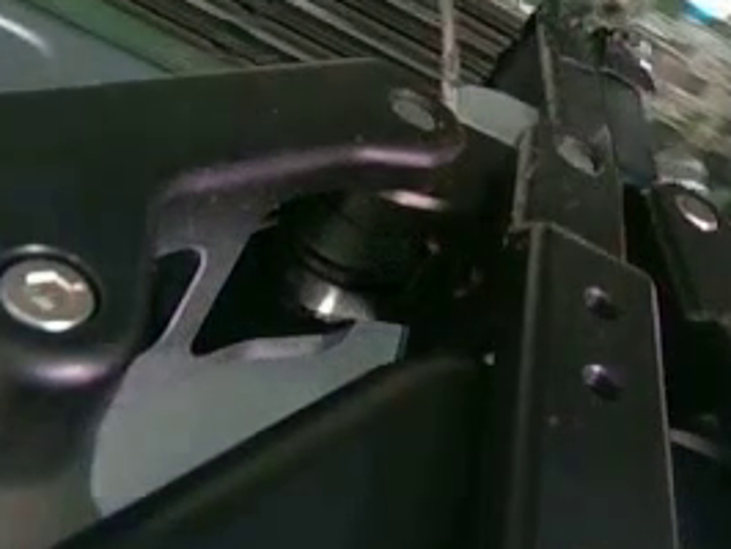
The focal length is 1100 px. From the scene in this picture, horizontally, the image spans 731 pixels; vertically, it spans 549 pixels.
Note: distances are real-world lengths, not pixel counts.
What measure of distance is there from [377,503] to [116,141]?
3.5 centimetres

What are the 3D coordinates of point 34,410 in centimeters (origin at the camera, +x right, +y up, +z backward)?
(-2.0, -0.8, -7.0)

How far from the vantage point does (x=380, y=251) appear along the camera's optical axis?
0.109 m

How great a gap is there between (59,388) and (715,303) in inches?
2.49

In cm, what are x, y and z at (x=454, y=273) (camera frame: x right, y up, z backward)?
(0.9, 0.0, -11.3)

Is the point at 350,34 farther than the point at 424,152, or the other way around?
the point at 350,34

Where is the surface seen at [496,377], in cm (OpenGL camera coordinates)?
(1.0, -0.8, -8.5)

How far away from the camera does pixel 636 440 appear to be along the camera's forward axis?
0.078 m

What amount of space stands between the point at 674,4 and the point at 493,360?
13.8cm

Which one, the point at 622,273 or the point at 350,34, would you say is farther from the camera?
the point at 350,34

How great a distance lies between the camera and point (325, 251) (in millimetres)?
108

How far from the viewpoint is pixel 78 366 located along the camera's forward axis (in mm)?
70

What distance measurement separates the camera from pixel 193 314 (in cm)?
9.8

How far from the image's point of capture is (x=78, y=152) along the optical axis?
85 millimetres

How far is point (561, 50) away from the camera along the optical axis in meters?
0.144

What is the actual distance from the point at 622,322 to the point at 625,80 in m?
0.063

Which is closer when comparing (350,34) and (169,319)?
(169,319)

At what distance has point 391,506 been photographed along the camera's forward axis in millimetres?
75

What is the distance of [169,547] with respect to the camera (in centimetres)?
6.6

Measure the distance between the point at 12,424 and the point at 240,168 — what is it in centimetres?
3.0

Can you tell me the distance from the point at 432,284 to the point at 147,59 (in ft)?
0.416
